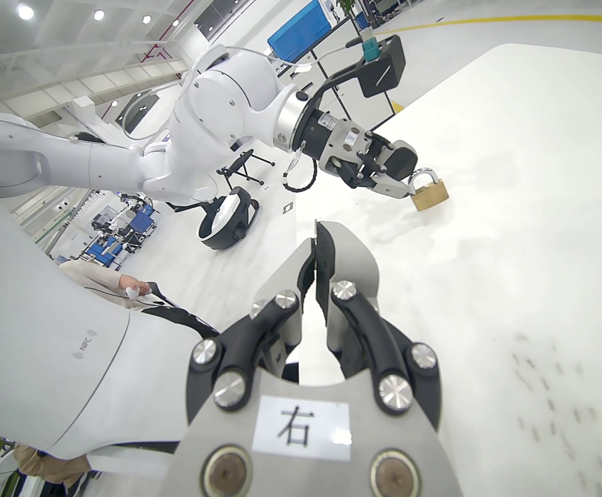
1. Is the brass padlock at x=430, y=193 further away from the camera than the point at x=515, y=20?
no
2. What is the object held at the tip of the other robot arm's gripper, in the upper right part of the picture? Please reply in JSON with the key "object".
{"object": "padlock"}
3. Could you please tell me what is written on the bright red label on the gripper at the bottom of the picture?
The label is actually white, not red, and it bears the character 右.
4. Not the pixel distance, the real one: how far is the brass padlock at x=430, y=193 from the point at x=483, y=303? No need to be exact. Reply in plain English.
They're about 16 cm apart.
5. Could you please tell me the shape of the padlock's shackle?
Curved, like a U
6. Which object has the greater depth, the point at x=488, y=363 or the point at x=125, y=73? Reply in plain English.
Looks like the point at x=125, y=73.
